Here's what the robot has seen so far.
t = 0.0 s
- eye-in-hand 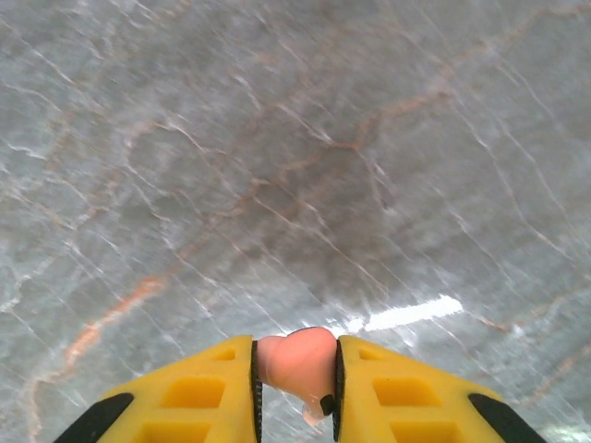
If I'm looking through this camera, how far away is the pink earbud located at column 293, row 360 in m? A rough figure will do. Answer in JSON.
{"answer_m": 0.09}
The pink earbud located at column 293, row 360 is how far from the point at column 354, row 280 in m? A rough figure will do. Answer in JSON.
{"answer_m": 0.04}
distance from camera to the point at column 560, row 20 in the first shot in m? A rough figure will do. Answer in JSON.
{"answer_m": 0.10}
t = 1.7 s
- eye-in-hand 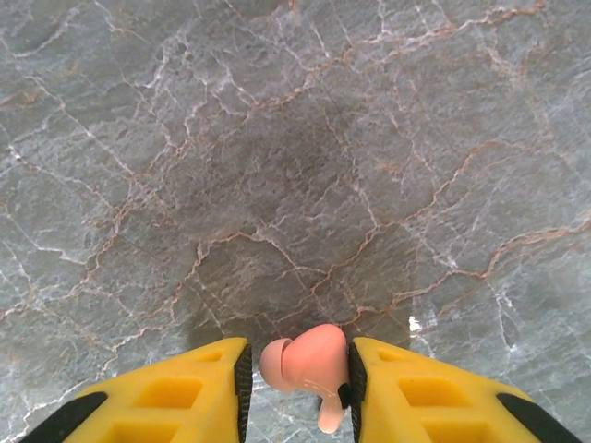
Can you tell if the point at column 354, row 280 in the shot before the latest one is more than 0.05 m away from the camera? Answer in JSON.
{"answer": true}
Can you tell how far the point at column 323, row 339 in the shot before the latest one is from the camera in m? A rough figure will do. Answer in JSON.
{"answer_m": 0.09}
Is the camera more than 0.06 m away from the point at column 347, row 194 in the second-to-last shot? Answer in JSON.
{"answer": true}
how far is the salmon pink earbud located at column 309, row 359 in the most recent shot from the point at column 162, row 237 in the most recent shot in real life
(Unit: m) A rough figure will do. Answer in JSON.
{"answer_m": 0.05}
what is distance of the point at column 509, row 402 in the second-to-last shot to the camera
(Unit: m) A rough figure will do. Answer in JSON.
{"answer_m": 0.13}
